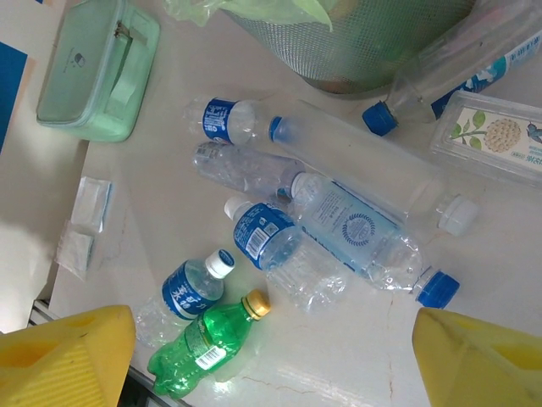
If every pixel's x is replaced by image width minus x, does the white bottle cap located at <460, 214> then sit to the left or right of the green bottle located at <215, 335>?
left
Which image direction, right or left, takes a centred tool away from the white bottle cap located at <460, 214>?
left
